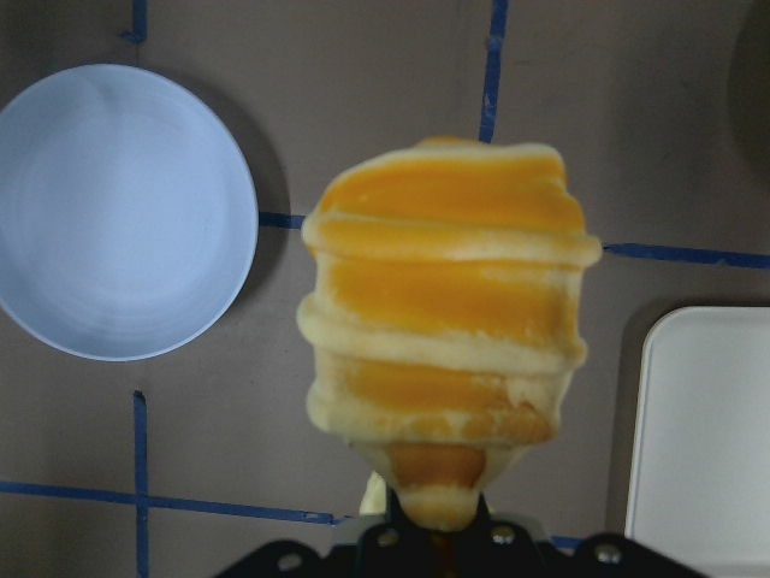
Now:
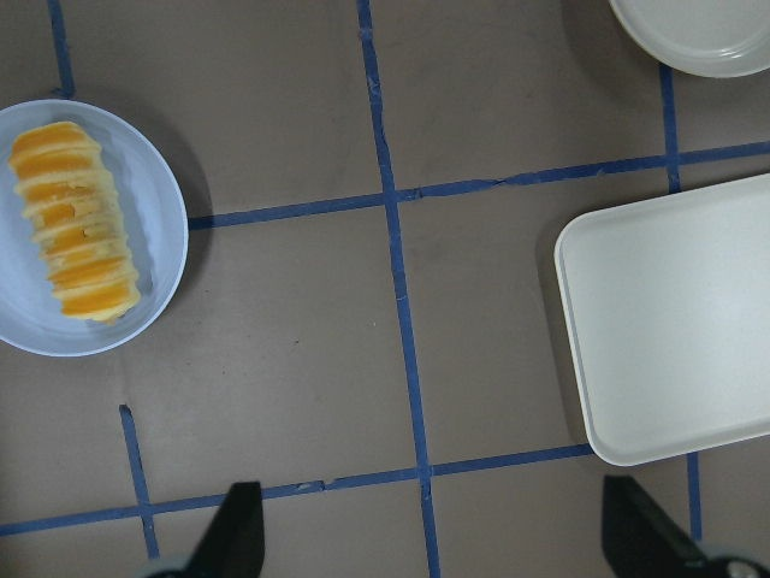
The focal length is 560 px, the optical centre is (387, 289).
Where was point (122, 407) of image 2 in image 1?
[136, 394]
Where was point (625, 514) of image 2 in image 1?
on the gripper
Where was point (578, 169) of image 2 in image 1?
[697, 253]
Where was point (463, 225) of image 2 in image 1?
hidden
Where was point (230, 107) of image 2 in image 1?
[319, 96]
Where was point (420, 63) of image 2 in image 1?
[550, 92]
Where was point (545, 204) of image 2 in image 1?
[649, 283]
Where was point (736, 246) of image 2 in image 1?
out of view
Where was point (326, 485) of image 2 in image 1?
[335, 520]
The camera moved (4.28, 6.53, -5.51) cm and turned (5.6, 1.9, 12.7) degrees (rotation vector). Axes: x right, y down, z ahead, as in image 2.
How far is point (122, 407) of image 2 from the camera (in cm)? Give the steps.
Same point in image 1: (136, 394)
Lens distortion: small
Corrected for the turn = (136, 394) rotated by (-5.6, -1.9, -12.7) degrees = (143, 511)
Shift in y = 511 - 407 = 104 px
Pixels from centre = 511 - 289 = 222 px
Depth = (focal length * move down - pixels from centre * move ahead) / shift = (560 * 6.53 - 222 * (-5.51)) / 104 = (3656.8 - (-1223.22)) / 104 = 4880.02 / 104 = 46.9 cm
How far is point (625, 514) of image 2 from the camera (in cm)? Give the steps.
Same point in image 1: it moves with the camera, so can't triangulate
Depth by eye ≈ 13.1 cm
